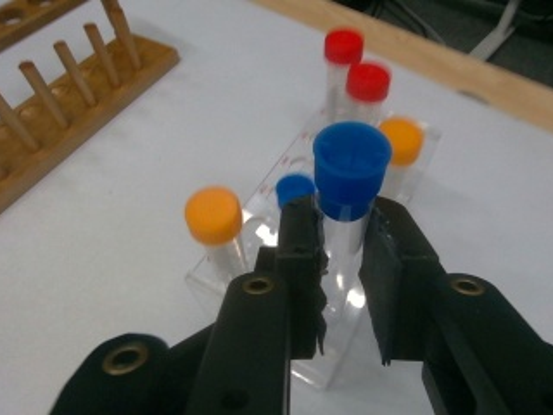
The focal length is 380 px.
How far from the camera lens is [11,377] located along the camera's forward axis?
226 mm

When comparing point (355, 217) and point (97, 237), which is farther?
point (97, 237)

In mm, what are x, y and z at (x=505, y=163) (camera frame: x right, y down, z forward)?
(194, -37, 304)

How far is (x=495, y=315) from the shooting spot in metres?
0.06

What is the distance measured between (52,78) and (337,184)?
40.9 centimetres

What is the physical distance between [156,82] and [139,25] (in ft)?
0.37

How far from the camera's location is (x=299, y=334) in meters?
0.08

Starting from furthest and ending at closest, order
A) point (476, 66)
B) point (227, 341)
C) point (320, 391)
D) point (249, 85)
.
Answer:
point (476, 66), point (249, 85), point (320, 391), point (227, 341)

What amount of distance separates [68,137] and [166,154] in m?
0.08

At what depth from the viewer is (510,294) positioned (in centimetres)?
23.9

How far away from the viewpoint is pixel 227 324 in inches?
2.39

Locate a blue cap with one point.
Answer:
[351,161]

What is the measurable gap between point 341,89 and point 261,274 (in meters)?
0.16

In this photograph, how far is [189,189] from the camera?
0.985 feet

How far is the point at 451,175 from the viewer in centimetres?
29.8

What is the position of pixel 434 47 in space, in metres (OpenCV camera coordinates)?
(0.189, -0.191, 0.433)

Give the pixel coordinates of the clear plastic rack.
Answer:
(263,232)

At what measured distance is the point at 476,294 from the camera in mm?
64

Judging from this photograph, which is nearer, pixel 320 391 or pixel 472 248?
pixel 320 391
